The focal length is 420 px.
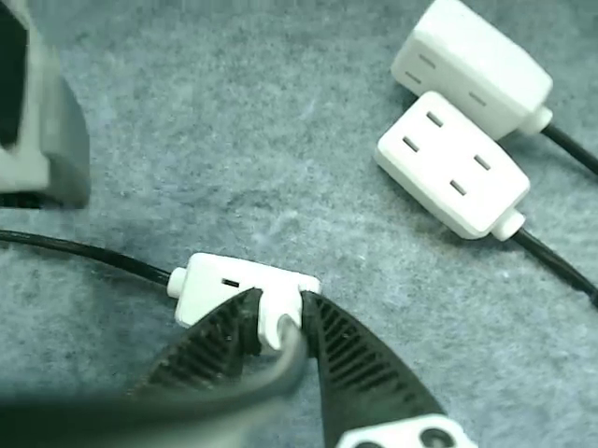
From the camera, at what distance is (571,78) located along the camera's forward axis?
0.164m

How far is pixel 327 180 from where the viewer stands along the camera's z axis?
17.1cm

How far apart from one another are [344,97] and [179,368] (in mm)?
126

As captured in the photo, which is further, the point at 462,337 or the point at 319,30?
the point at 319,30

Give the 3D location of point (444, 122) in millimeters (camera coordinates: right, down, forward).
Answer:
(47, -35, 147)

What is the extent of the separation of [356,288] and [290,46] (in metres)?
0.107

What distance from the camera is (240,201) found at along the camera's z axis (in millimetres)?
175

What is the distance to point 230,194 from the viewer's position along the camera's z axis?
0.176 meters

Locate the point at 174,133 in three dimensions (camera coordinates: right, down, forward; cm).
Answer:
(-5.9, -4.0, 18.4)

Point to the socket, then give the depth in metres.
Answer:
(248,281), 0.142 metres

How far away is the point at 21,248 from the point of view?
18.7 centimetres

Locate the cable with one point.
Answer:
[85, 250]

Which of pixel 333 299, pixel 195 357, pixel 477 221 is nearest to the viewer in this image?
pixel 195 357

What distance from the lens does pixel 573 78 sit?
0.163 meters

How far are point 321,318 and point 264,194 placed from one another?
0.073 metres

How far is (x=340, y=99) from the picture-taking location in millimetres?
175

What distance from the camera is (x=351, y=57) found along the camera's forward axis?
0.177 m

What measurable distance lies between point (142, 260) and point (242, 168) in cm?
5.7
